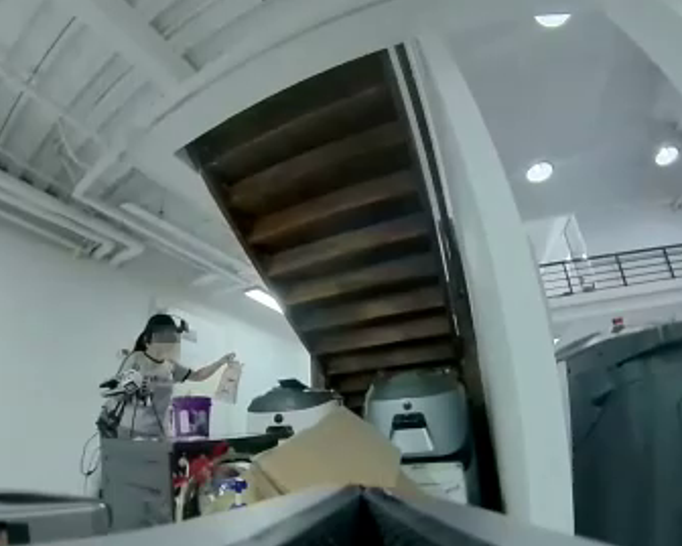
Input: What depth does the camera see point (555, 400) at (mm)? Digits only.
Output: 508
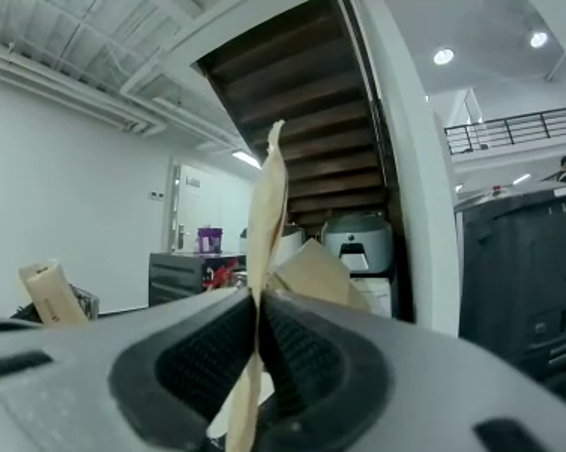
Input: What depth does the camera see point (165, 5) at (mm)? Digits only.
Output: 905
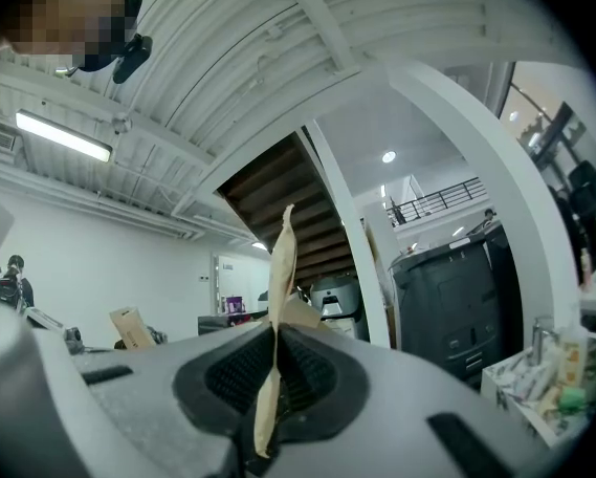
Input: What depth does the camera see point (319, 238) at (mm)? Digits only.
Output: 2441
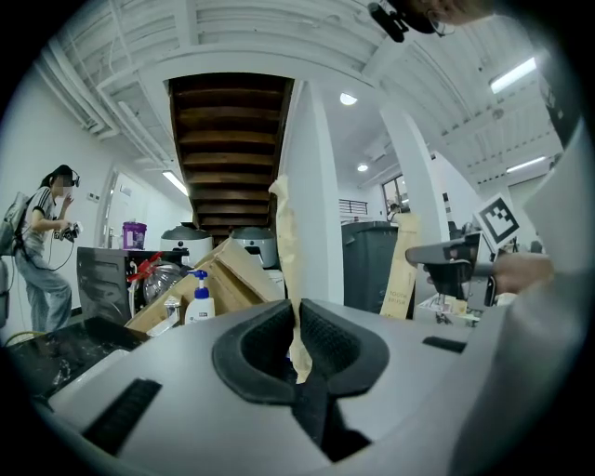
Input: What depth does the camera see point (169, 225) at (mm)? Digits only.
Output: 2493
